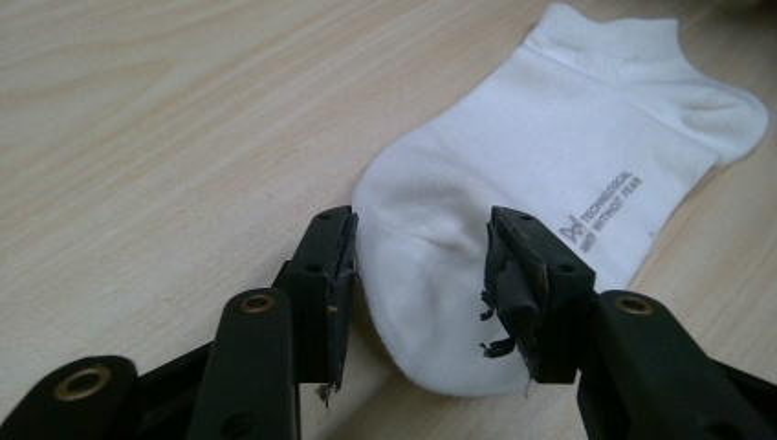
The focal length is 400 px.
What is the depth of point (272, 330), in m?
0.062
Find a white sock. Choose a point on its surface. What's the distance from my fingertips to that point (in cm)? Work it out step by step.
Where the fingertips would meet: at (422, 246), depth ≈ 11.4 cm
White sock: at (581, 142), depth ≈ 14.2 cm
Ahead = object depth - fingertip depth = 14.2 - 11.4 = 2.8 cm
Right of the fingertips ≈ 6.0 cm
Down from the fingertips ≈ -3.6 cm
Straight-line distance = √(ahead² + right² + down²) = √(2.8² + 6.0² + (-3.6)²) = 7.5 cm
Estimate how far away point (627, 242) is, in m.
0.127
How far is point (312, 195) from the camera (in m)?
0.125
